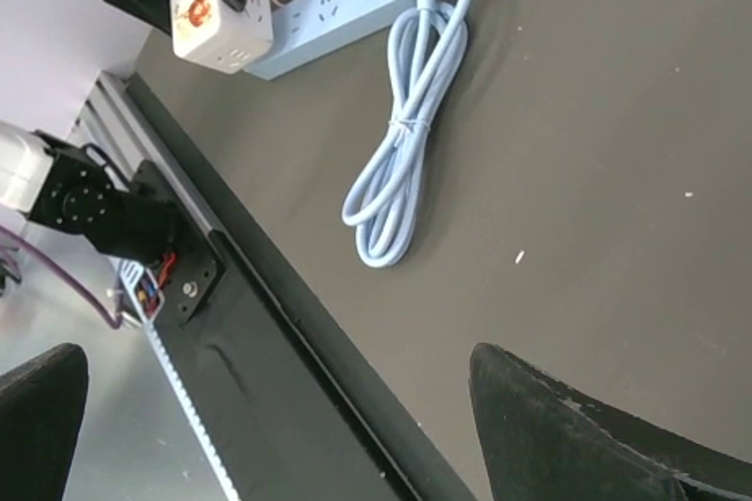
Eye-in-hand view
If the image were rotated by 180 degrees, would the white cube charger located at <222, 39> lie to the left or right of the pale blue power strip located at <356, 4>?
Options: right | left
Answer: right
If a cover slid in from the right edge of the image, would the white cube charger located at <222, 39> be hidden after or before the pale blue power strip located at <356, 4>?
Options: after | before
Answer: after
